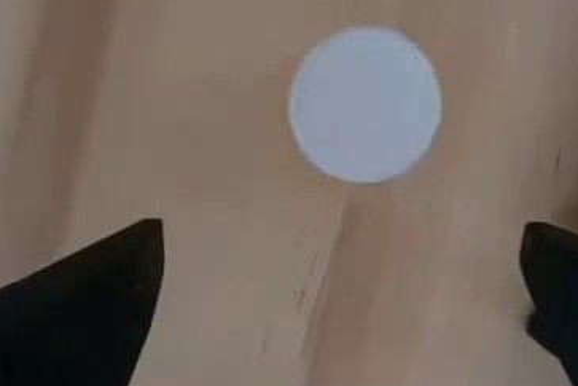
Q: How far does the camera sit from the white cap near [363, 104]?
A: Estimated at 145mm.
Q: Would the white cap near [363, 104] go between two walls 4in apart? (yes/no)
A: Yes
